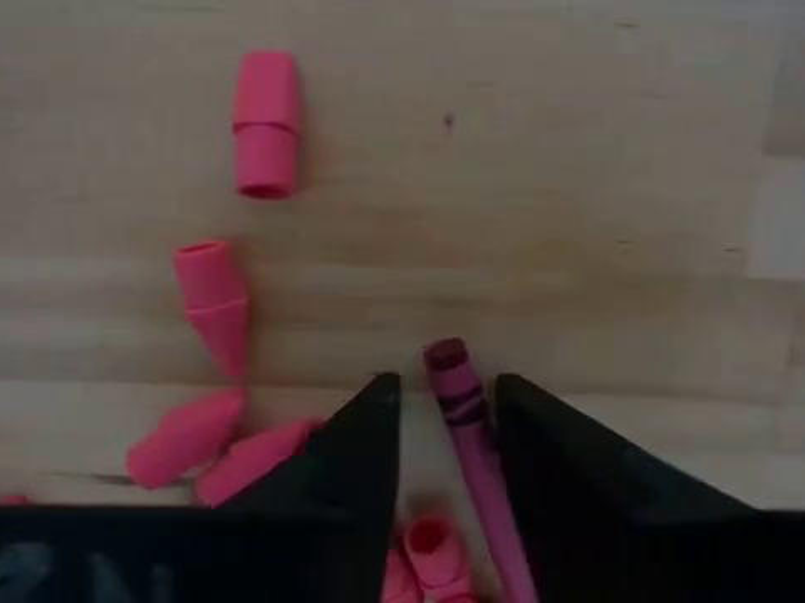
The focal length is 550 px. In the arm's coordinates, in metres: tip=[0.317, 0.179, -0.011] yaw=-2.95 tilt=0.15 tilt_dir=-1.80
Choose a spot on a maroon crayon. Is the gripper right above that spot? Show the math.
Maroon crayon: pixel (470, 461)
Where the gripper would land: (452, 400)
Gap right in the picture ≈ 0.002 m
Gap up in the picture ≈ -0.007 m
Picture right, in the arm's axes = (cos(yaw), sin(yaw)) = (cos(-2.95), sin(-2.95)) = (-0.982, -0.190)
Picture up, in the arm's axes = (-sin(yaw), cos(yaw)) = (0.190, -0.982)
Move = gap right × picture right + gap up × picture up = 0.002 × (-0.982, -0.190) + (-0.007) × (0.190, -0.982) = (-0.003, 0.006) m
New position = tip + move = (0.317, 0.179) + (-0.003, 0.006) = (0.314, 0.185) m
Distance to move = √((-0.003)² + 0.006²) = 0.007 m
Lined up (within 0.02 m)? 0.007 < 0.02, so yes
